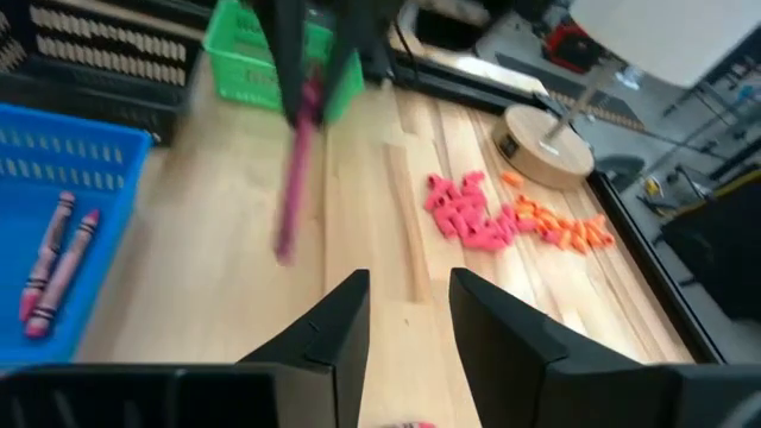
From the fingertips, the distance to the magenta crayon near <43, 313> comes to 225mm.
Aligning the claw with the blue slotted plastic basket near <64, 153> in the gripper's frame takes 221mm left and 5mm up.
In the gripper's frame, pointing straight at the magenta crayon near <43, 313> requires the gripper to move down.
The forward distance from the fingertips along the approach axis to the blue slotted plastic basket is 157mm.
